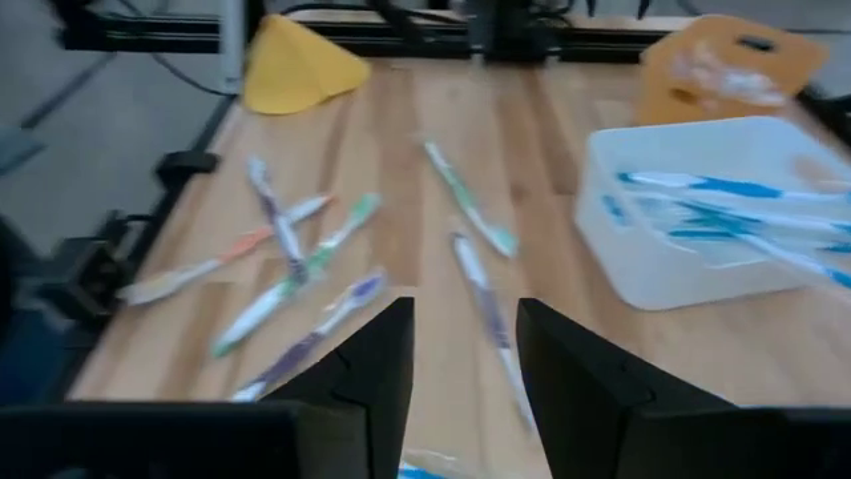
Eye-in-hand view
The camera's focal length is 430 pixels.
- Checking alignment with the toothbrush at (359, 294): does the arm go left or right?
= left
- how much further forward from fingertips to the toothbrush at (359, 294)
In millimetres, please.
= 211
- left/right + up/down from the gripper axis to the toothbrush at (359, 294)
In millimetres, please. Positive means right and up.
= -63, -104
